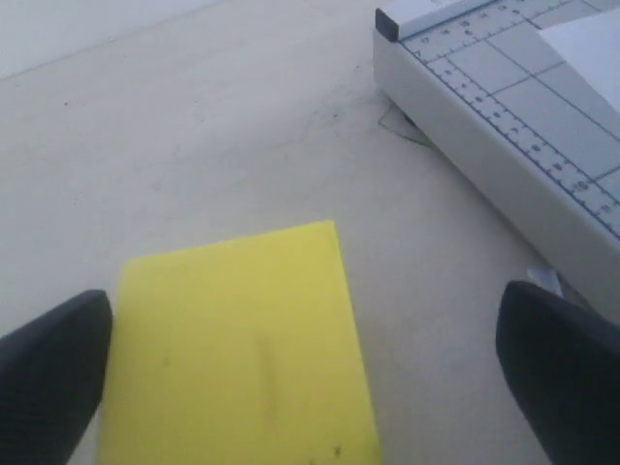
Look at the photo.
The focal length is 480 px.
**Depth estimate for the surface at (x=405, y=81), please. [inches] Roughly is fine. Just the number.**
9

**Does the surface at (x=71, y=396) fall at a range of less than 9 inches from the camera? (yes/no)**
Yes.

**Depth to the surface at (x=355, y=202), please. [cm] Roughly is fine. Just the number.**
22

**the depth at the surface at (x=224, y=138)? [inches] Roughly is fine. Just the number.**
10

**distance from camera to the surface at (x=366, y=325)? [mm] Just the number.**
183

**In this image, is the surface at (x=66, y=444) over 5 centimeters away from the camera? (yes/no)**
Yes.

